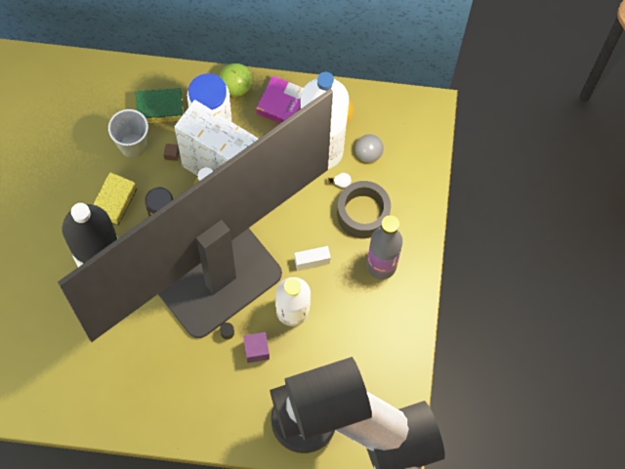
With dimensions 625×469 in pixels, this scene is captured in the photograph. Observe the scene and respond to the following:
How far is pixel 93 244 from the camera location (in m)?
2.257

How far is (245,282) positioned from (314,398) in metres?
0.720

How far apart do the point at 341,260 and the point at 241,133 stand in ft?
1.071

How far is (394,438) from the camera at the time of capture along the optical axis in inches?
73.78

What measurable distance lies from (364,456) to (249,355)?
0.933ft

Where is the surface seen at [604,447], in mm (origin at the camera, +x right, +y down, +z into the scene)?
(703, 512, 3103)

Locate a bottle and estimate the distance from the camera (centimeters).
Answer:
(385, 249), 235.4 centimeters

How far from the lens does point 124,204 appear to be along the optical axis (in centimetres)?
251.0

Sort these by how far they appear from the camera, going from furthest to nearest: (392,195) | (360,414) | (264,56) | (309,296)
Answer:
(264,56) → (392,195) → (309,296) → (360,414)

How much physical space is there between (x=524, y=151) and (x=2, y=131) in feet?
4.627

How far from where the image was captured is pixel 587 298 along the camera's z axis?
127.17 inches

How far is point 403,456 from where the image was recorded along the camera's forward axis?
1887 mm

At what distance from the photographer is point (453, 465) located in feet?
10.110

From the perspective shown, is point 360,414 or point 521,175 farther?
point 521,175

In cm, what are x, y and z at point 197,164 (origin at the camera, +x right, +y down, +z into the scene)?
(-22.3, -13.6, 250.4)

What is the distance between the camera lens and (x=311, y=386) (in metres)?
1.794

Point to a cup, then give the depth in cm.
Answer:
[129,132], 258.4 cm

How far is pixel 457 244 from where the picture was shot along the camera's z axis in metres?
3.273

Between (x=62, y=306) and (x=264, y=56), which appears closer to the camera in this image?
(x=62, y=306)
